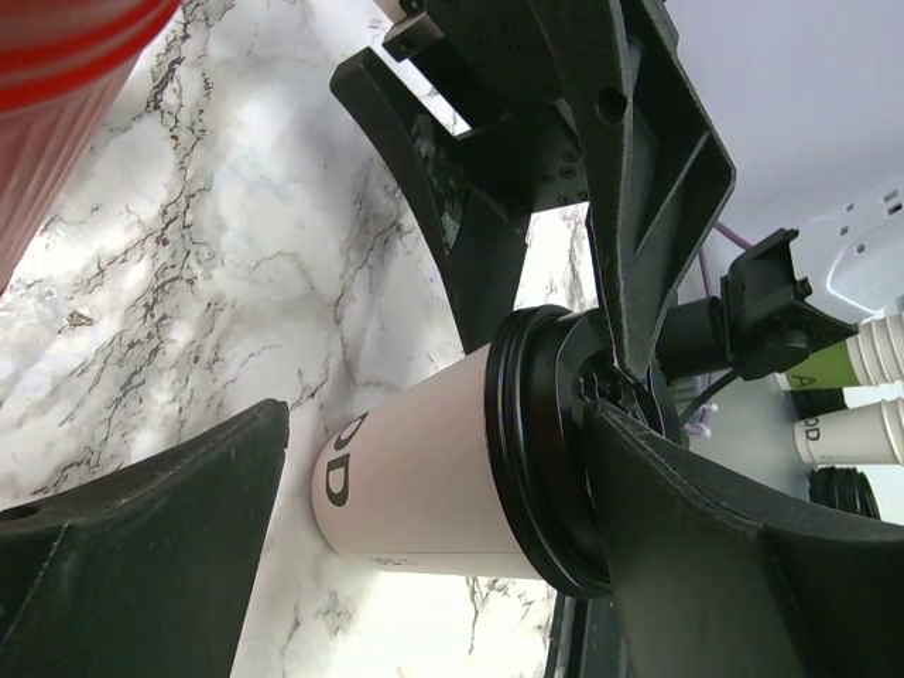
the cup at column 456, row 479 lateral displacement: 0.3 inches right
